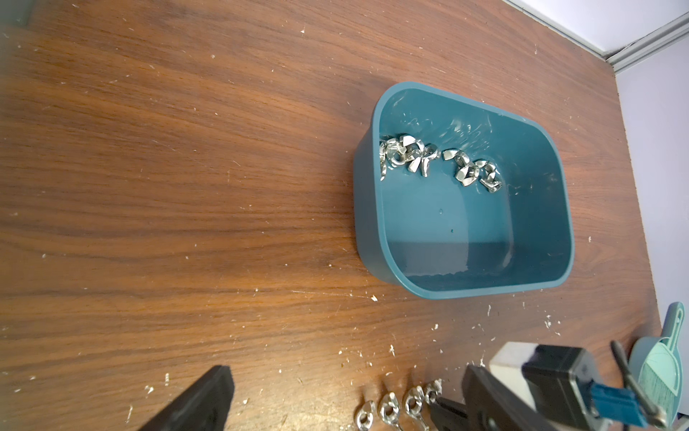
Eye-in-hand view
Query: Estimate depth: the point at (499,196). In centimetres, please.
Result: The depth is 32.4 centimetres.
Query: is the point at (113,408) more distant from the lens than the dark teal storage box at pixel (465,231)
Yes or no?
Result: no
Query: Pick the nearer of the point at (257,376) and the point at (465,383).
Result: Closer: the point at (465,383)
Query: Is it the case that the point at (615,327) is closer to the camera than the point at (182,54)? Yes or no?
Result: no
